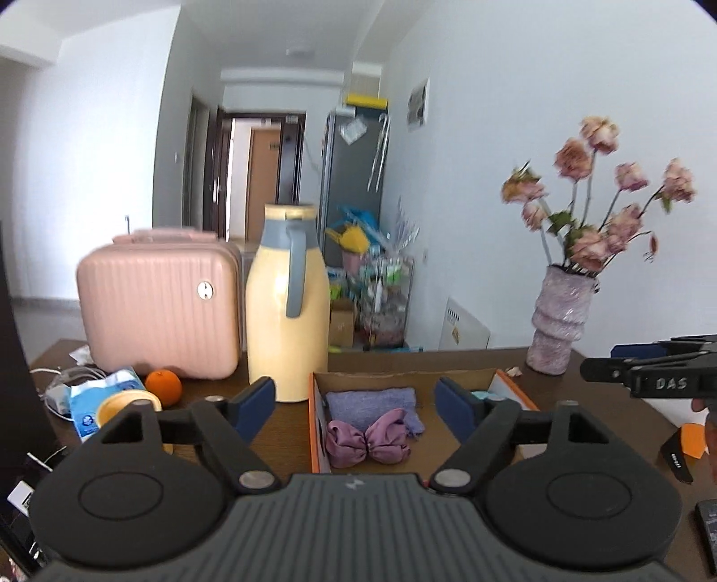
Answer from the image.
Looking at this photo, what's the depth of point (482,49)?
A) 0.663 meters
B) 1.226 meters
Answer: B
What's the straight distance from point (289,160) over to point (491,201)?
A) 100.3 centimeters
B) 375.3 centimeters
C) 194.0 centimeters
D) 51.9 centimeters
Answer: B
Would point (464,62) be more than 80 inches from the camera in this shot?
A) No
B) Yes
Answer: A
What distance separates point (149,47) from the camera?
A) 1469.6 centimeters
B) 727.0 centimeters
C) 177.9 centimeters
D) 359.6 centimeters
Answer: C
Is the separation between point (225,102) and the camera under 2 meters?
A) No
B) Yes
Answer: A
